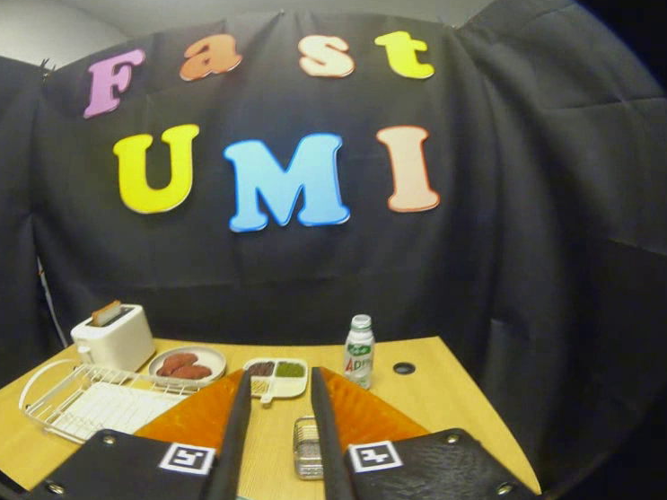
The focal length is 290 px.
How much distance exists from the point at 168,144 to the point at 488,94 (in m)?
1.081

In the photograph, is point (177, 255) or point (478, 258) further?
point (478, 258)

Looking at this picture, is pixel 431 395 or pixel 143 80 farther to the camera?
pixel 143 80

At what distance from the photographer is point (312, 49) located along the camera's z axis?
75.2 cm

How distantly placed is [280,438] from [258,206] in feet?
2.205

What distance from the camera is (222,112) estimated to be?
75.1cm

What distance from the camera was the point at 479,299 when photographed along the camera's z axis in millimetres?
893

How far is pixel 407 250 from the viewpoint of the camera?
879 mm

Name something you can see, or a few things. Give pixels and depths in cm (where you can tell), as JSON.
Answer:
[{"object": "small metal mesh basket", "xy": [308, 448]}, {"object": "wooden table", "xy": [430, 407], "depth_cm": 49.2}, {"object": "white wire dish rack", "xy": [98, 402]}, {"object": "white toaster", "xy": [113, 337], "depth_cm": 48.5}, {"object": "small bottle", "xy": [359, 351], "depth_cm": 52.7}, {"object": "divided dish", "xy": [277, 377], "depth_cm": 59.3}]

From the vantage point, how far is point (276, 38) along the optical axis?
0.728m

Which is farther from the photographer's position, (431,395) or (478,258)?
(478,258)

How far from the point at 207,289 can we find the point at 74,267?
0.534m

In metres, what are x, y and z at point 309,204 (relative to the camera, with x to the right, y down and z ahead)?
(-0.066, -0.149, 0.826)

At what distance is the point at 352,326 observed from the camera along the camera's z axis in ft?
1.792

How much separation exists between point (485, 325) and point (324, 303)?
1.852 ft

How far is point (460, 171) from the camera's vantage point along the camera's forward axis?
847 mm

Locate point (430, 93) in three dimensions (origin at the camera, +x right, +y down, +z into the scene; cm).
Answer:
(34.7, -59.1, 81.6)

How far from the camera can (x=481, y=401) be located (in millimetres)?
480
